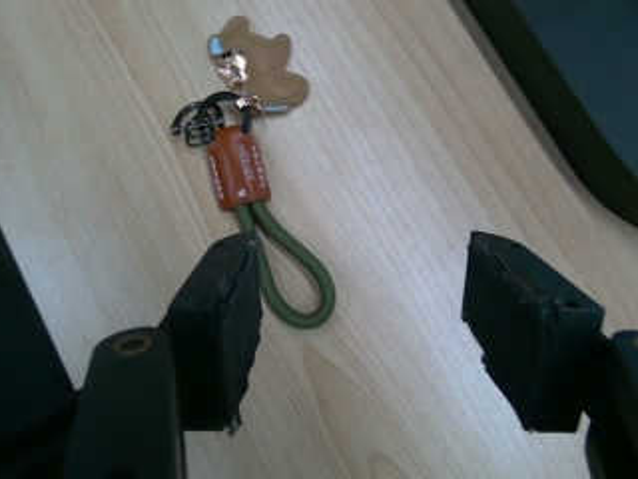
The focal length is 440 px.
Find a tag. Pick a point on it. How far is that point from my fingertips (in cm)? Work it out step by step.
Where the fingertips would meet: at (360, 264), depth ≈ 11.2 cm
Tag: at (234, 154), depth ≈ 20.3 cm
Ahead = object depth − fingertip depth = 20.3 − 11.2 = 9.1 cm
Right of the fingertips ≈ -5.2 cm
Down from the fingertips ≈ -4.6 cm
Total distance = √(ahead² + right² + down²) = √(9.1² + (-5.2)² + (-4.6)²) = 11.4 cm
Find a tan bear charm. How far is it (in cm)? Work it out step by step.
Location: (252, 54)
Edges: (226, 28), (299, 101)
Span in the image = √((299 − 226)² + (101 − 28)²) = 103 px
Real span ≈ 5.6 cm
Distance = focal length × real span ÷ span in the image = 440 × 5.6 ÷ 103 = 23.9 cm
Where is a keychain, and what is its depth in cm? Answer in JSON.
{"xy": [258, 96], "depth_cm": 21.7}
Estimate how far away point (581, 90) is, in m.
0.227
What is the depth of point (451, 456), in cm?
19.7
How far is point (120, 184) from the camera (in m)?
0.211
